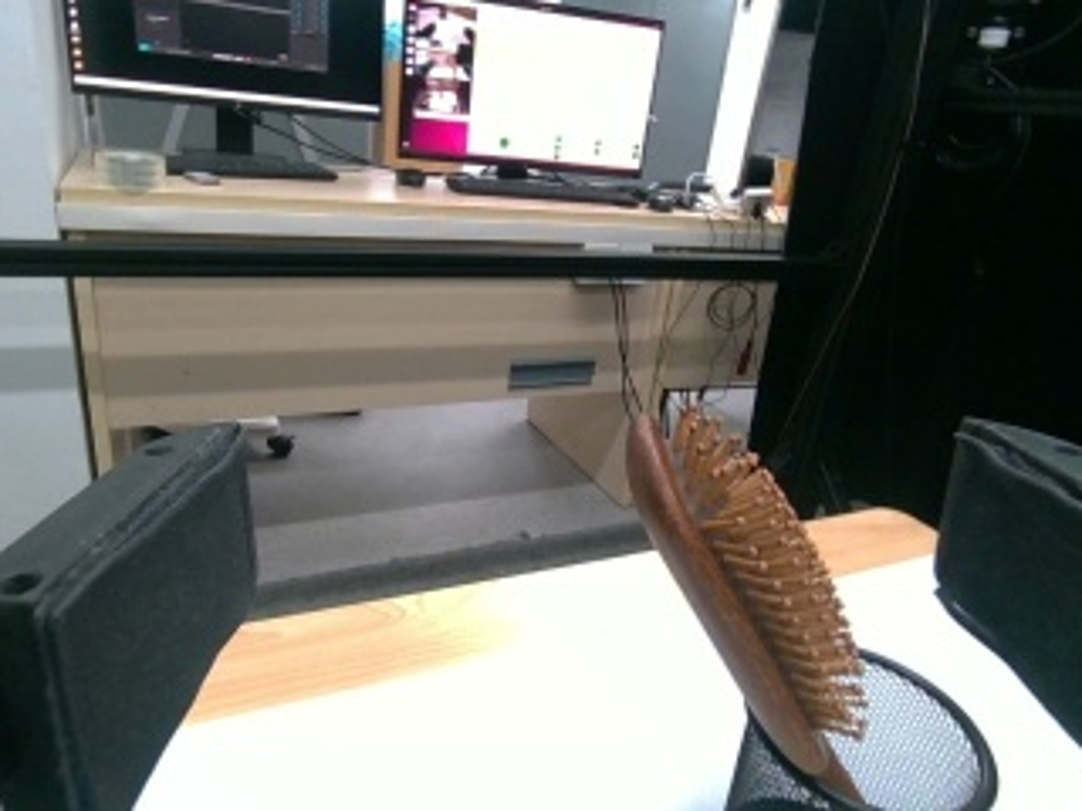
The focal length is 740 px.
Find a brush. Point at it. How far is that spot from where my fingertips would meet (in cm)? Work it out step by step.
Where the fingertips would meet: at (577, 454), depth ≈ 11.4 cm
Brush: at (732, 538), depth ≈ 21.3 cm
Ahead = object depth - fingertip depth = 21.3 - 11.4 = 9.9 cm
Right of the fingertips ≈ 5.3 cm
Down from the fingertips ≈ 3.1 cm
Straight-line distance = √(ahead² + right² + down²) = √(9.9² + 5.3² + 3.1²) = 11.6 cm
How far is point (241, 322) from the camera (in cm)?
131.8
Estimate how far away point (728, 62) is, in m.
4.83
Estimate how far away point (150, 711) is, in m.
0.07
